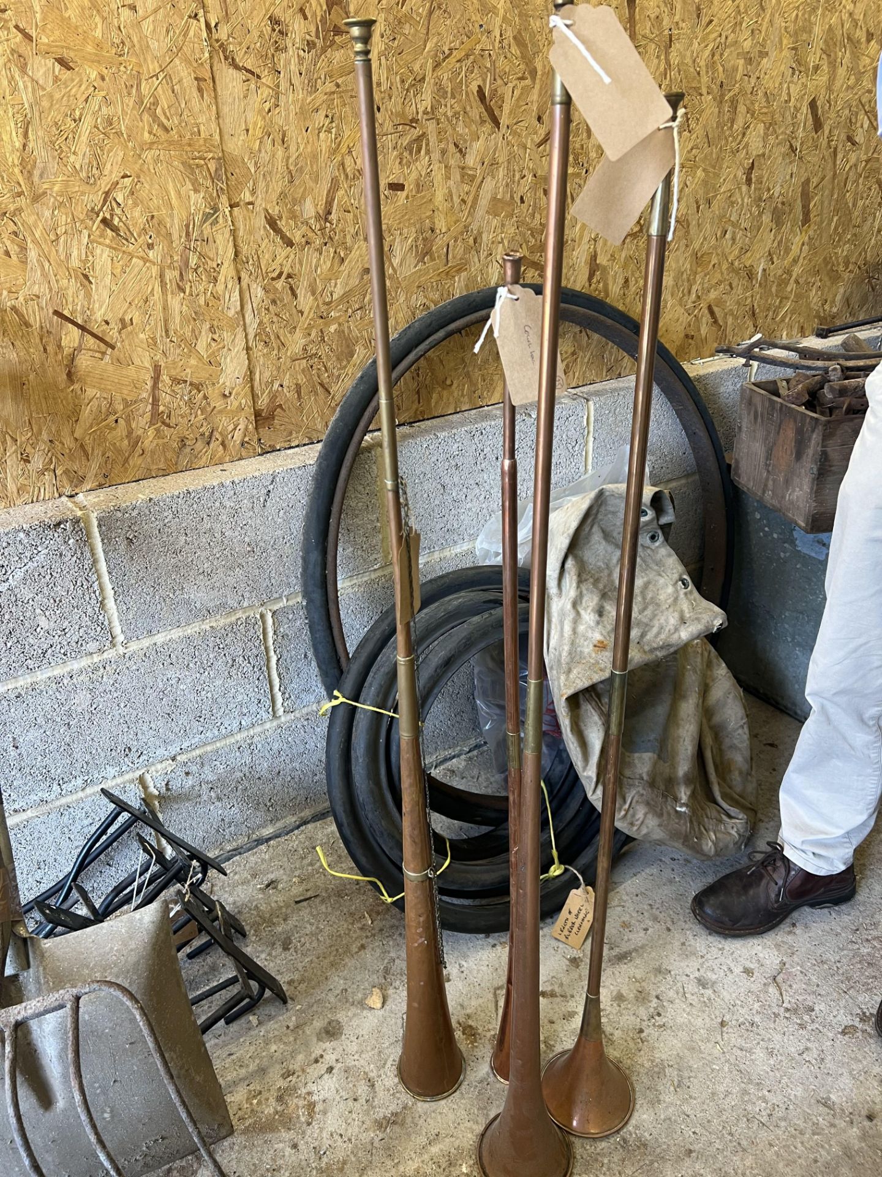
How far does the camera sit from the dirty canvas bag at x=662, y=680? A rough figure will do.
approximately 7 ft
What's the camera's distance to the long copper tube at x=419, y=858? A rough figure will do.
approximately 5 ft
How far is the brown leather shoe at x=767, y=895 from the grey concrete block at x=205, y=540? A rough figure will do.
approximately 4 ft
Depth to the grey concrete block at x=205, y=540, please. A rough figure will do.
approximately 6 ft
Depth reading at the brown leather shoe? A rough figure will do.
approximately 7 ft
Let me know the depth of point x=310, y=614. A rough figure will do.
approximately 7 ft
